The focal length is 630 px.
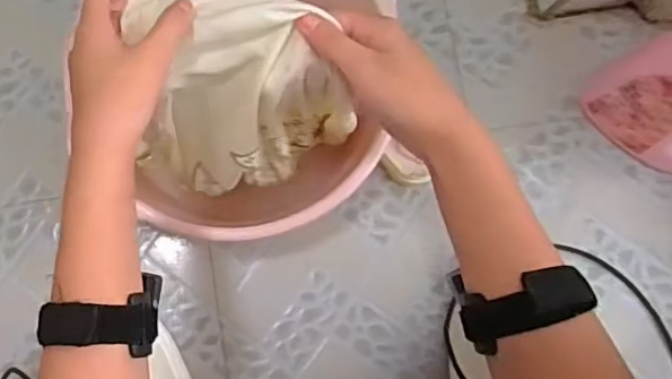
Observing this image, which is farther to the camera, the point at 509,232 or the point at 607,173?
the point at 607,173

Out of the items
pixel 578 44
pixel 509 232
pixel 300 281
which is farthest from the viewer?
pixel 578 44

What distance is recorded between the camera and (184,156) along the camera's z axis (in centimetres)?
51.8

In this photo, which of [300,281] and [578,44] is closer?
[300,281]

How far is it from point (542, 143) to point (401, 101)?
38.0 centimetres

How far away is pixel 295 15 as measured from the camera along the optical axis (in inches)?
16.22

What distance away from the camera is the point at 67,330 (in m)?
0.309

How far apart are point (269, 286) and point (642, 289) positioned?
384mm

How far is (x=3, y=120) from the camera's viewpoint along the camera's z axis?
0.667 meters

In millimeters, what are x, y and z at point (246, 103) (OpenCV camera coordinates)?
(-65, -62, 448)

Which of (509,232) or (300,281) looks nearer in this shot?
(509,232)

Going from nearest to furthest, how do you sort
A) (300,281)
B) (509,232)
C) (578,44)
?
(509,232)
(300,281)
(578,44)

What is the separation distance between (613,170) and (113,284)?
578 mm

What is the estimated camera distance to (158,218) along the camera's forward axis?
55.8cm

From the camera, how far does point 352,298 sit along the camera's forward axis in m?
0.693

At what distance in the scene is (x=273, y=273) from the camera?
2.233 feet

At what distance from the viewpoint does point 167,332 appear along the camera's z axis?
2.106 ft

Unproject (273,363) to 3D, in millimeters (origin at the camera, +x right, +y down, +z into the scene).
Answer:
(-68, 185, 669)

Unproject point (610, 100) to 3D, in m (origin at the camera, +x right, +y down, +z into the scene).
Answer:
(0.264, -0.088, 0.684)

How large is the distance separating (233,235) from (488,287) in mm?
282

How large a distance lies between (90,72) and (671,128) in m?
0.547

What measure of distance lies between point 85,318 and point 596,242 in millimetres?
568

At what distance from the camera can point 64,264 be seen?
325mm
